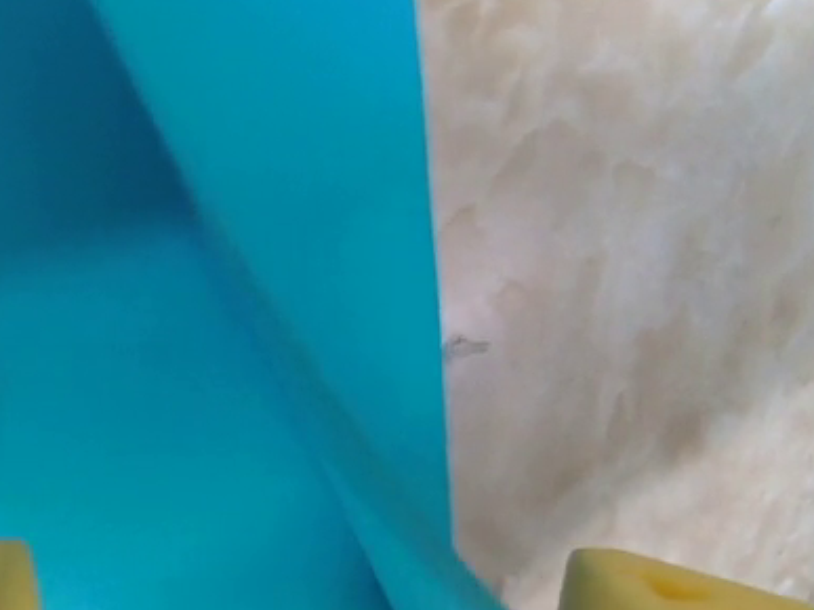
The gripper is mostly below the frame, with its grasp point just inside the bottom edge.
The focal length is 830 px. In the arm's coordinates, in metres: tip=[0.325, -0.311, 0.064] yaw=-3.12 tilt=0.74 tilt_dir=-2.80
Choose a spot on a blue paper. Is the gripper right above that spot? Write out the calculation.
Blue paper: at (160, 245)
Where the gripper would land: (99, 445)
Gap right in the image ≈ 0.012 m
Gap up in the image ≈ 0.031 m
Image right, in the arm's axes = (cos(yaw), sin(yaw)) = (cos(-3.12), sin(-3.12)) = (-1.000, -0.022)
Image up, in the arm's axes = (-sin(yaw), cos(yaw)) = (0.022, -1.000)
Move = gap right × image right + gap up × image up = 0.012 × (-1.000, -0.022) + 0.031 × (0.022, -1.000) = (-0.011, -0.031) m
New position = tip + move = (0.325, -0.311) + (-0.011, -0.031) = (0.314, -0.342) m
Distance to move = √((-0.011)² + (-0.031)²) = 0.033 m
Lined up (within 0.02 m)? 0.033 ≥ 0.02, so no
